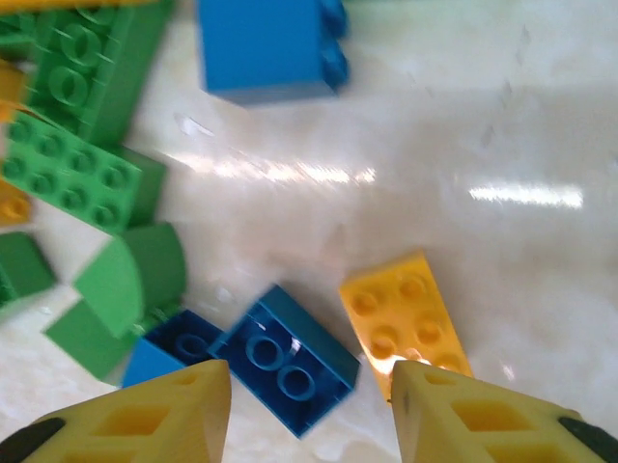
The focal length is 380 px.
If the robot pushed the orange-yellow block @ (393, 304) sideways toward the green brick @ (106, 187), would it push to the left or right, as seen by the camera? Left
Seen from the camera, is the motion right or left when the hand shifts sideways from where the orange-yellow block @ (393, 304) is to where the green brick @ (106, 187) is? Left
